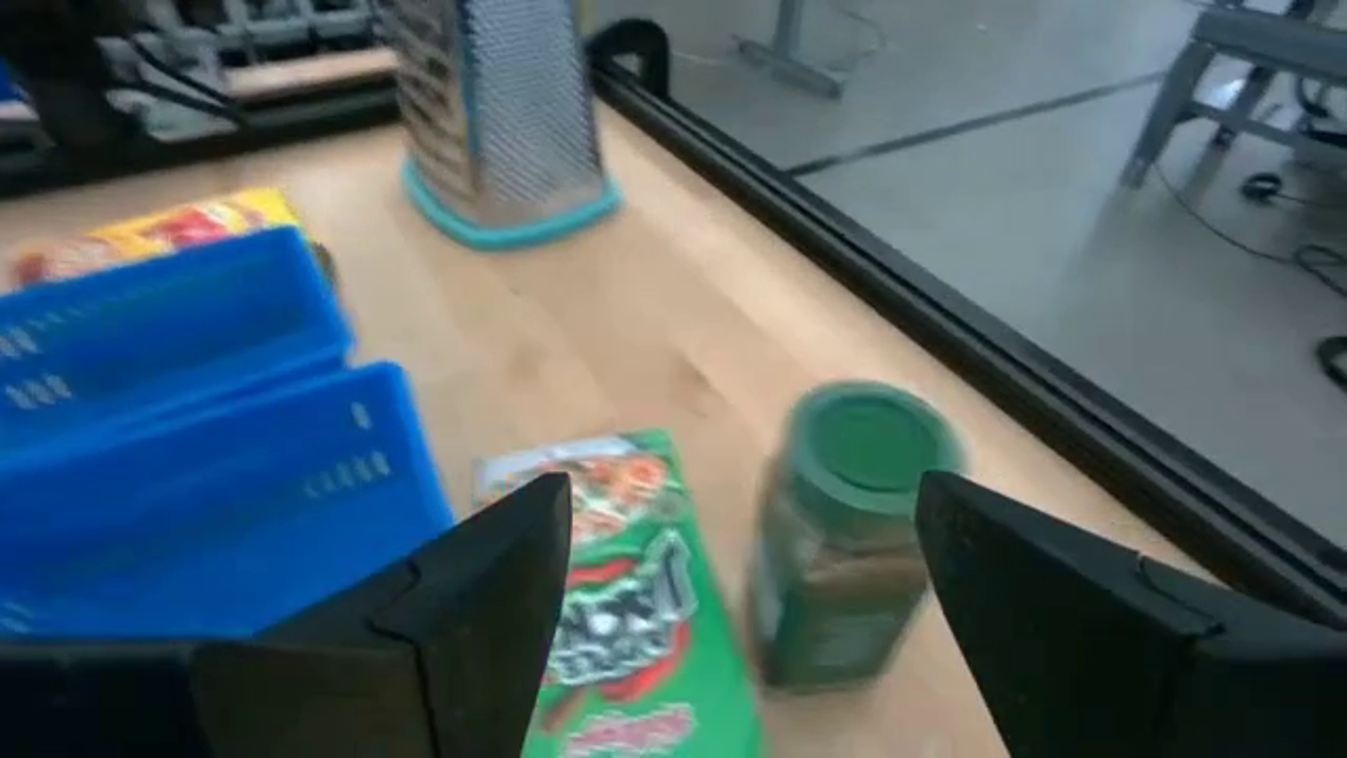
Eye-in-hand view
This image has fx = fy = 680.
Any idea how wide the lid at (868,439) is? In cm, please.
Approximately 4.1 centimetres.
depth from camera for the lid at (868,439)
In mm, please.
Approximately 168 millimetres.
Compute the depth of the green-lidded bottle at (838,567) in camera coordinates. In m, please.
Approximately 0.171 metres.
